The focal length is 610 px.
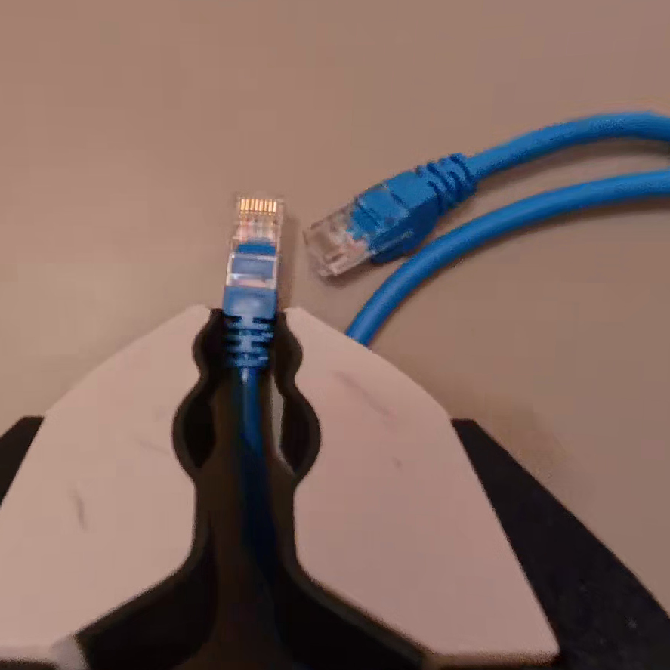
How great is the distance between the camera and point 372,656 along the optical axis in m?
0.07

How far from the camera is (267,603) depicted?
138mm

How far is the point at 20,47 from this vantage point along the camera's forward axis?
146mm

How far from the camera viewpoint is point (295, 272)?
148 mm

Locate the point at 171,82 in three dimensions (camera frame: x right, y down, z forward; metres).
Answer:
(-0.042, -0.062, 0.150)

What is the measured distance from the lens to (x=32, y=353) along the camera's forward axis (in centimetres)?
13.8

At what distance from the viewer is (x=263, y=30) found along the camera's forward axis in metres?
0.15

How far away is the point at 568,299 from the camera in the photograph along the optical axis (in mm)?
156

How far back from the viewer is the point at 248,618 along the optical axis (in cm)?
13.7

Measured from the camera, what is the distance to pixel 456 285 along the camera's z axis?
15.3cm

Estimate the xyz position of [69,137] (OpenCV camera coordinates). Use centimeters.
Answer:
(-6.7, -4.9, 14.5)

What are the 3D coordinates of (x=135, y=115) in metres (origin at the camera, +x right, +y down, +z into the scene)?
(-0.051, -0.054, 0.148)
